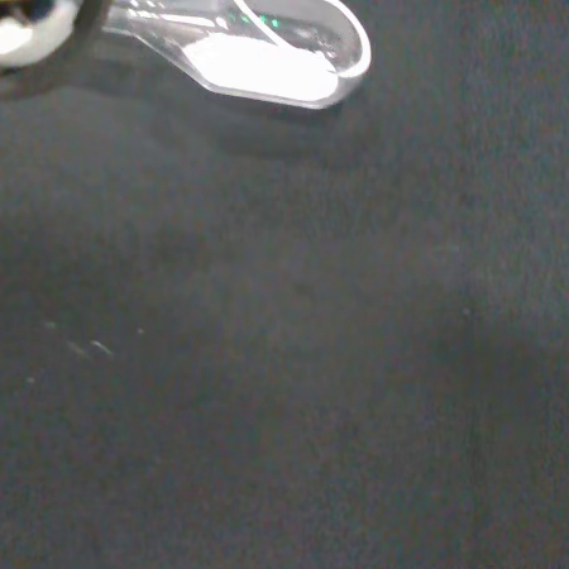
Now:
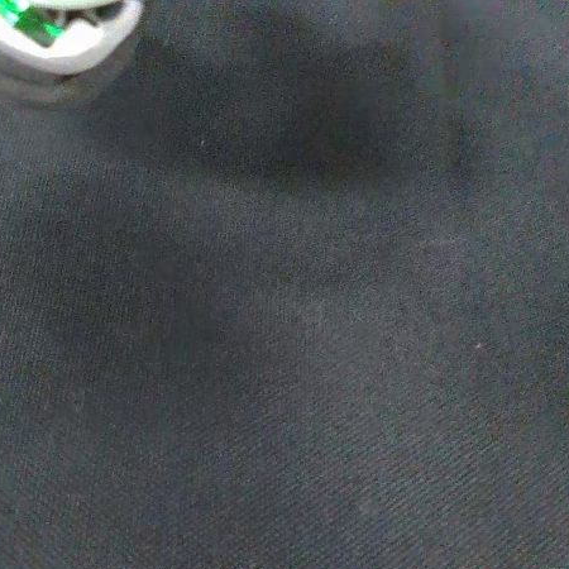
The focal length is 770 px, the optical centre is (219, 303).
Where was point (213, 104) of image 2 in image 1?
[315, 145]
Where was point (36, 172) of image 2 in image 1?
[206, 186]
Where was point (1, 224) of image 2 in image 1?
[187, 218]
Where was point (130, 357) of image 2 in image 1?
[263, 303]
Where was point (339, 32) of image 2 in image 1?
[401, 98]
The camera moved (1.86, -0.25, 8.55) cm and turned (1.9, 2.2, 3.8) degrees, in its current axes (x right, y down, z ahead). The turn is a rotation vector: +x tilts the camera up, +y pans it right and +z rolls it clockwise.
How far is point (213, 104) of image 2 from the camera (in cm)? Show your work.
Same point in image 1: (315, 145)
Lens distortion: small
With the camera's turn undone = (315, 145) rotated by (-1.9, -2.2, -3.8) degrees = (275, 167)
Parallax in y = 167 - 104 = 63 px
Pixels from centre = 167 - 303 = -136 px
Depth = (focal length * move down - pixels from centre * move ahead) / parallax = (770 * (-0.25) - (-136) * 8.55) / 63 = (-192.5 - (-1162.8)) / 63 = 970.3 / 63 = 15.4 cm
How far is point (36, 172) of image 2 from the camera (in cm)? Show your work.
Same point in image 1: (206, 186)
Lens distortion: small
With the camera's turn undone = (206, 186) rotated by (-1.9, -2.2, -3.8) degrees = (170, 214)
Parallax in x = 170 - 36 = 134 px
Pixels from centre = 170 - 219 = -49 px
Depth = (focal length * move right - pixels from centre * move ahead) / parallax = (770 * 1.86 - (-49) * 8.55) / 134 = (1432.2 - (-418.95)) / 134 = 1851.15 / 134 = 13.8 cm
